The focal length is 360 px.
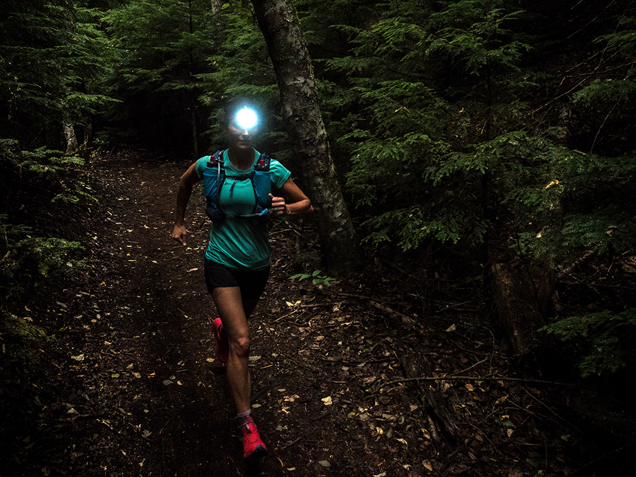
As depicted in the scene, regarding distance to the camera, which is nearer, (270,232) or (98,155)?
(270,232)

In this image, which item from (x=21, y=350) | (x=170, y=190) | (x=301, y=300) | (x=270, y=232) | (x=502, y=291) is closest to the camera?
(x=21, y=350)

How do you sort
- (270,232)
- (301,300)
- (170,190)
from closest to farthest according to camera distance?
(301,300) → (270,232) → (170,190)

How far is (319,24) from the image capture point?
23.2 ft

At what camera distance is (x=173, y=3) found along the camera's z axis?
1220cm

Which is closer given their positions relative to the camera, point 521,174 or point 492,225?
point 521,174

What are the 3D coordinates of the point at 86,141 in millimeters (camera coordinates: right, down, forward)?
(-8193, -3453, 12597)

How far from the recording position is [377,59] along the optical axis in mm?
5619

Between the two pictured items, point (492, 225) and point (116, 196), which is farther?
point (116, 196)

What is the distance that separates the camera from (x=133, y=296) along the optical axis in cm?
557

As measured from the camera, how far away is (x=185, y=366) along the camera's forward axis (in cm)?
440

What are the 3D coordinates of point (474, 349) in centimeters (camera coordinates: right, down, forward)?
(194, 138, 444)

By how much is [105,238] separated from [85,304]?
2.40 metres

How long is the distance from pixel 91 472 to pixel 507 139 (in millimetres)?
5123

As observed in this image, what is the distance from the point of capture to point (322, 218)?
5.77m

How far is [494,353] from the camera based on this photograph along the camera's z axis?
4.27 meters

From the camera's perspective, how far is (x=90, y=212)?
747 cm

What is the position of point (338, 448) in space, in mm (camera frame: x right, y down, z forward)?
(206, 2070, 3508)

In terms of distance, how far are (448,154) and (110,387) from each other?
15.3 feet

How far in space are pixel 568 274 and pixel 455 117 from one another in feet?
7.90

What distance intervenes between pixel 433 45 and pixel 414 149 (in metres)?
1.20

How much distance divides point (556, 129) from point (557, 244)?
2.25 metres

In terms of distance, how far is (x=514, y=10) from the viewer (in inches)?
211
